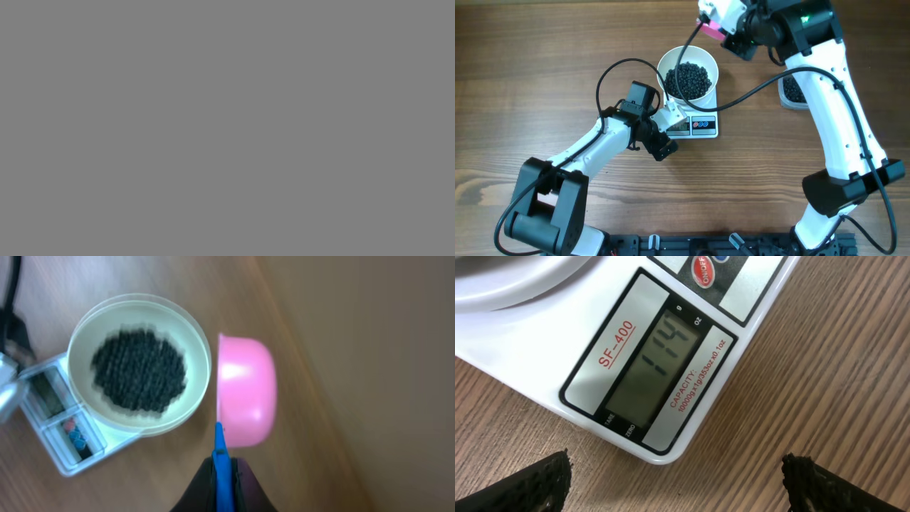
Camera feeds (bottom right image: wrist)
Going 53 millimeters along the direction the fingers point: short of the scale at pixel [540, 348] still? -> No.
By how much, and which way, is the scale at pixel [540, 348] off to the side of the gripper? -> Probably 5.9 centimeters left.
